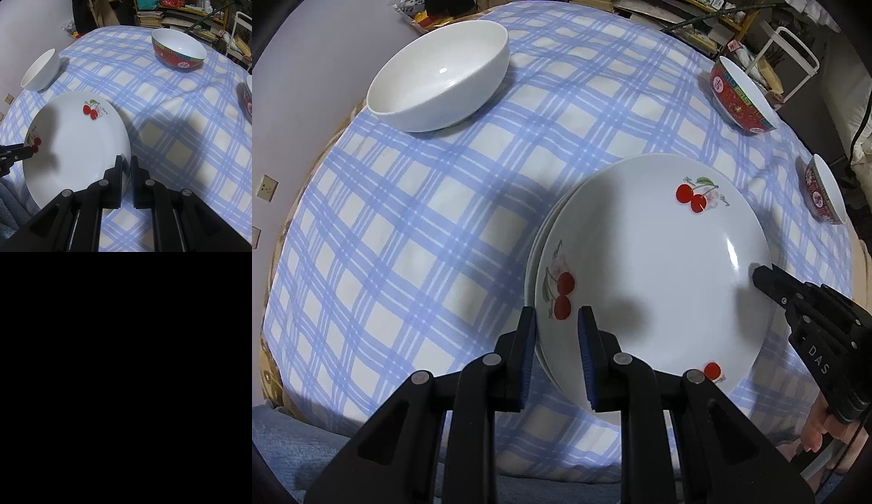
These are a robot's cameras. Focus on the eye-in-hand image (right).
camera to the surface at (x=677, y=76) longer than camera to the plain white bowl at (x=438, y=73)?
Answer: Yes
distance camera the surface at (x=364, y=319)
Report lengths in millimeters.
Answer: Its depth is about 144 millimeters.
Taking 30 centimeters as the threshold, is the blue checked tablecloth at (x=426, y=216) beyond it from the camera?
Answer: No
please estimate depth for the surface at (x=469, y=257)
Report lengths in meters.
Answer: About 0.164 meters.
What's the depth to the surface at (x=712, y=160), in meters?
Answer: Maybe 0.189 meters.
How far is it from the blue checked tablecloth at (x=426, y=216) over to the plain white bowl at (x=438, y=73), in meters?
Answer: I get 0.163 meters.
